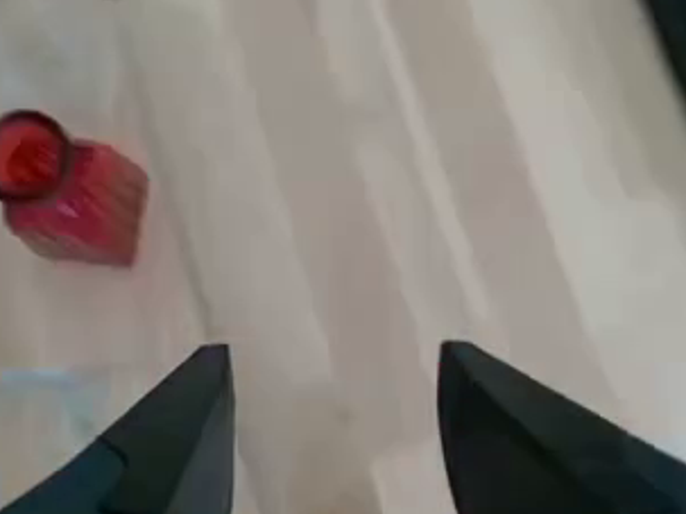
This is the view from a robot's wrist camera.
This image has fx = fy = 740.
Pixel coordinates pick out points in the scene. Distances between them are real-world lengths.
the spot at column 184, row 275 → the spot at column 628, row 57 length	0.293m.
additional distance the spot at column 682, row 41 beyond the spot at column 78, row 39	0.060m.
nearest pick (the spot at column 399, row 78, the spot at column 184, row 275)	The spot at column 184, row 275.
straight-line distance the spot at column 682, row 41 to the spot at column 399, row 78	0.163m.
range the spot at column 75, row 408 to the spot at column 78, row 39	0.200m.
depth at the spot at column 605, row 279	0.437m.
